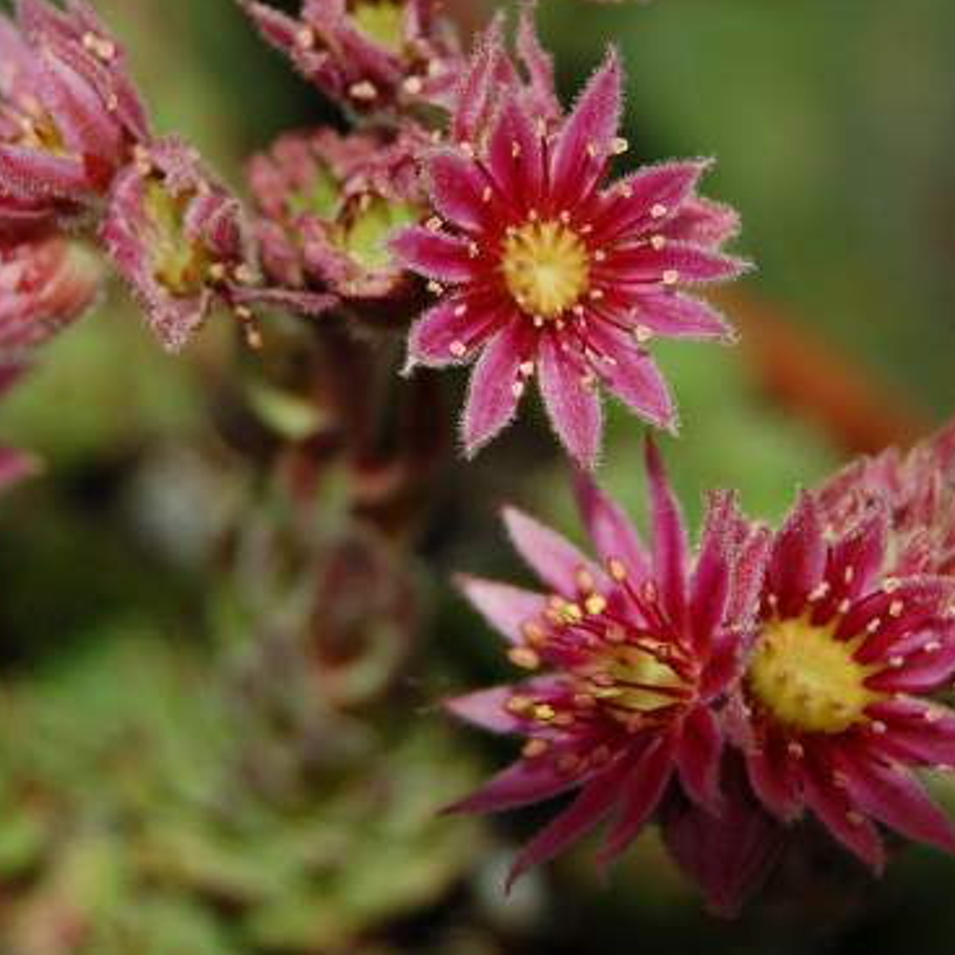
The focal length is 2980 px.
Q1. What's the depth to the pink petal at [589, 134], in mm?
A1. About 179 millimeters.

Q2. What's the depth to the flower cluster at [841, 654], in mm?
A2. About 178 millimeters.

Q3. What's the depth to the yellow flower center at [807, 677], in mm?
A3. About 179 millimeters.

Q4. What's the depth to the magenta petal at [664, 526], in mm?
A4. About 179 millimeters.

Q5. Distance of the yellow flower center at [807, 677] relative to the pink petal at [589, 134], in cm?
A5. About 3.5 centimeters.

